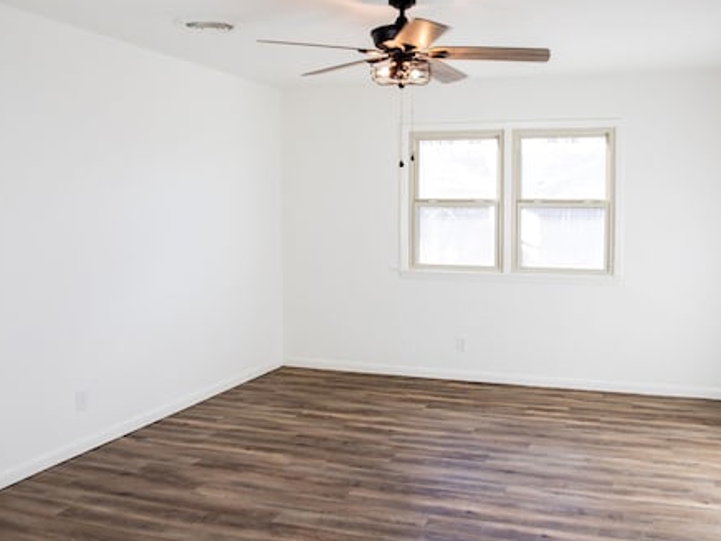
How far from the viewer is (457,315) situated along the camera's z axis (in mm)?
5973

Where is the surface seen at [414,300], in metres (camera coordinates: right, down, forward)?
(0.48, 0.26, 6.10)

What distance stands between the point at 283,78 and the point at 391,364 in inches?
104

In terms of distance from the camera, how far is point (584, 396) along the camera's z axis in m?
5.41

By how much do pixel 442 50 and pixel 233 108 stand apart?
107 inches

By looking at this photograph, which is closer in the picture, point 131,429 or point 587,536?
point 587,536

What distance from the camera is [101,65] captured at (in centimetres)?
434

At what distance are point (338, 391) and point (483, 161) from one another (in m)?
2.30

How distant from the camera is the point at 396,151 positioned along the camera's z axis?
19.8ft

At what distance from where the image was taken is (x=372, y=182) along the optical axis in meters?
6.14

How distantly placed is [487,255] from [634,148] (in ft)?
4.93

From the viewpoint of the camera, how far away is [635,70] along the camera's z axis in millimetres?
5151

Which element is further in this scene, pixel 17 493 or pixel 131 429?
pixel 131 429

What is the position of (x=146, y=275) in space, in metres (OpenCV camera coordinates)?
(-1.45, 0.03, 4.83)

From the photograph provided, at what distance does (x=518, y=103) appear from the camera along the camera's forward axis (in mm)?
5630

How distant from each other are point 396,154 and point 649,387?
2879 millimetres

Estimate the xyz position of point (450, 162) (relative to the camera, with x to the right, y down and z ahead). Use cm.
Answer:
(79, -94, 600)

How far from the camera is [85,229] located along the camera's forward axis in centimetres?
428

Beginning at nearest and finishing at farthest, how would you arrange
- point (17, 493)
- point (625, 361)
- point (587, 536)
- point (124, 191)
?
point (587, 536) → point (17, 493) → point (124, 191) → point (625, 361)

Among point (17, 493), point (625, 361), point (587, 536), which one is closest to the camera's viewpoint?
point (587, 536)

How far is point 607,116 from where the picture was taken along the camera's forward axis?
212 inches

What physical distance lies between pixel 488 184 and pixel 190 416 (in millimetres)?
3032

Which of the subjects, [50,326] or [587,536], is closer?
[587,536]
